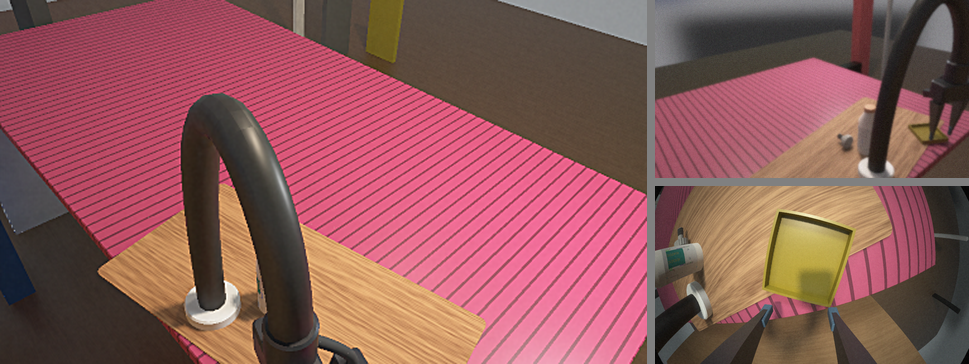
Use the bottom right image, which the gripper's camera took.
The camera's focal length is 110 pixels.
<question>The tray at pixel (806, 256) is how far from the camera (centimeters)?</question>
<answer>It's roughly 11.8 centimeters from the lens.</answer>
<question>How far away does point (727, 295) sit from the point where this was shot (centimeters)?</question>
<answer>Approximately 14.0 centimeters.</answer>
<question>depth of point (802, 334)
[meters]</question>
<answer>Roughly 0.479 meters.</answer>
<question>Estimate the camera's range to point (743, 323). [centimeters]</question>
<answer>Point (743, 323) sits about 69.0 centimeters away.</answer>
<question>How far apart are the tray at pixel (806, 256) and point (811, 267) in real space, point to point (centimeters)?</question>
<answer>Around 1.4 centimeters.</answer>
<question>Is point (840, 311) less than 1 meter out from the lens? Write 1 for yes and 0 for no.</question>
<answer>1</answer>
